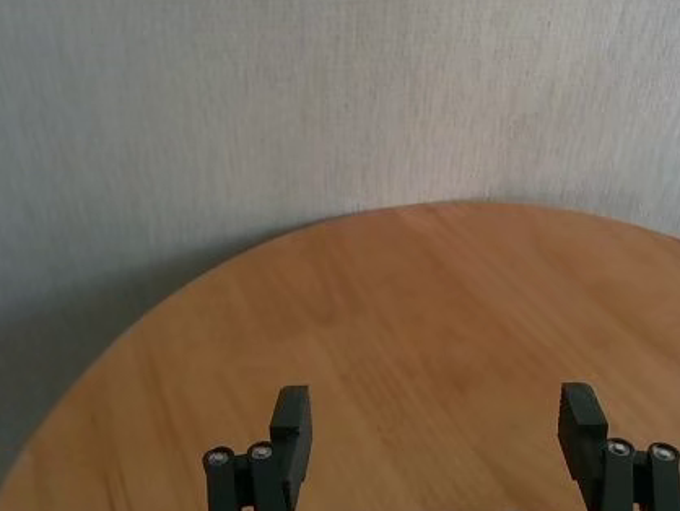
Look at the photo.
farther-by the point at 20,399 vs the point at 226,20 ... 18 cm
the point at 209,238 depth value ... 55 cm
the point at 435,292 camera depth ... 48 cm
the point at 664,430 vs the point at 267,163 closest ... the point at 664,430
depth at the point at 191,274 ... 57 cm
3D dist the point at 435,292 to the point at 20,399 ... 41 cm
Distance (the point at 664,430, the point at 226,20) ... 39 cm
